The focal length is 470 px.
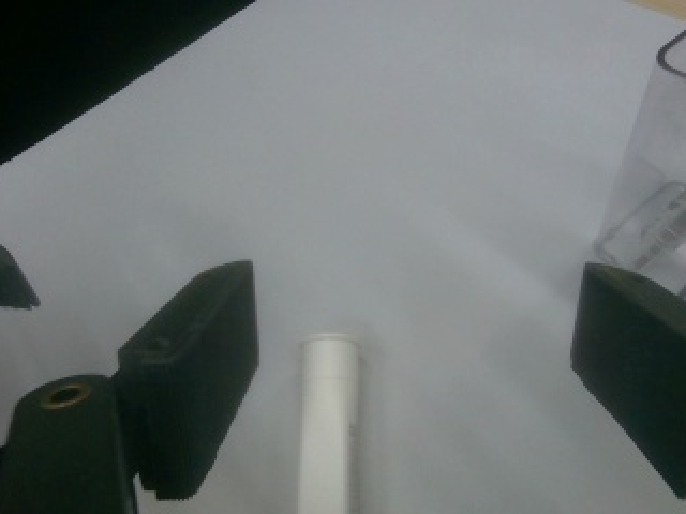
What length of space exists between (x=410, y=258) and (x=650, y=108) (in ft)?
0.400

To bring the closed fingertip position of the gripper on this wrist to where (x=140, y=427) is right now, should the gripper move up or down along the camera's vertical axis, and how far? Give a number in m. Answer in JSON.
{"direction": "down", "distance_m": 0.017}

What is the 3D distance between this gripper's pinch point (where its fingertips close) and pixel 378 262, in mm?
124

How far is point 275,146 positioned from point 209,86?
92mm

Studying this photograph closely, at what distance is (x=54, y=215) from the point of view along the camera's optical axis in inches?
12.33

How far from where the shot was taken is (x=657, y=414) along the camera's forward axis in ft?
0.232

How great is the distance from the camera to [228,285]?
0.275 ft

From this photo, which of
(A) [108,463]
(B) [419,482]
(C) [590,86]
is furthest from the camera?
(C) [590,86]

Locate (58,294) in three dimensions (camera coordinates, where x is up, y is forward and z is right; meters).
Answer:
(-0.022, 0.277, -0.162)

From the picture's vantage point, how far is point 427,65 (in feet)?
0.990

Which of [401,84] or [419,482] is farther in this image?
[401,84]

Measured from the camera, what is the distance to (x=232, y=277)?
87mm

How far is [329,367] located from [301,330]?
4.1 cm

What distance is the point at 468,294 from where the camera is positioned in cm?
21.4

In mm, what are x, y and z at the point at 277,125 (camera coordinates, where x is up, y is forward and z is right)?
(86, 307, -42)

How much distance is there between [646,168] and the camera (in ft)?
0.505

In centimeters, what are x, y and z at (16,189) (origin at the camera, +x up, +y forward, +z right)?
(4.7, 33.7, -22.7)

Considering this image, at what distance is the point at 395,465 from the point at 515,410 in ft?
0.174

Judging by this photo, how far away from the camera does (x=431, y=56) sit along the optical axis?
1.002 ft

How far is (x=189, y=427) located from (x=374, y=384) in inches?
5.70

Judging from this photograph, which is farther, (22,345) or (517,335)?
(22,345)

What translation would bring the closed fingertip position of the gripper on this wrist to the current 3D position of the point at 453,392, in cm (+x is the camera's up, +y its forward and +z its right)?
(-5.1, 8.2, 3.0)

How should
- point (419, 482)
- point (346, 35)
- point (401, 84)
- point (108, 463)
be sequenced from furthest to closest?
1. point (346, 35)
2. point (401, 84)
3. point (419, 482)
4. point (108, 463)

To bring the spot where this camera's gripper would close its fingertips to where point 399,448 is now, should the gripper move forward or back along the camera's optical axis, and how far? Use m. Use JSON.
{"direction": "forward", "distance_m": 0.076}

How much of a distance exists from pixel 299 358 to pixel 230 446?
0.155ft

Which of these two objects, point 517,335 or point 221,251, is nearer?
point 517,335

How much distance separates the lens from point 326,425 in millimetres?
179
